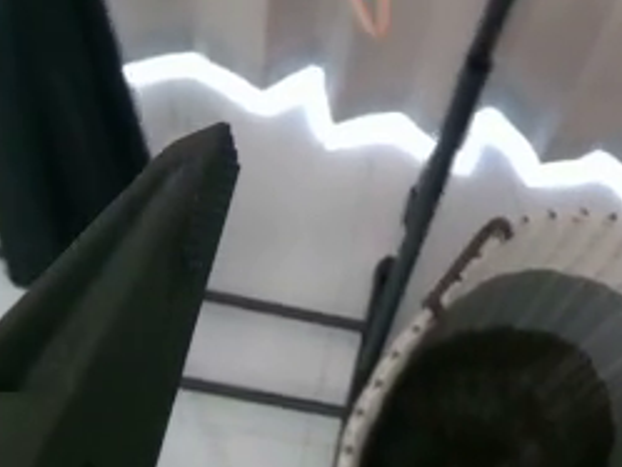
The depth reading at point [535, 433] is 1.22 m.
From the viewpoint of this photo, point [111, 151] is 0.85 m away.
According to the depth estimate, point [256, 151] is 1.43 m from the camera.
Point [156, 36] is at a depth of 1.42 m.
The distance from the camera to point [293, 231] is 1.37 m.
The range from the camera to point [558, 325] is 1.14 m.
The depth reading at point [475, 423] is 1.24 m.
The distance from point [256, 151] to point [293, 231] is 0.16 m.
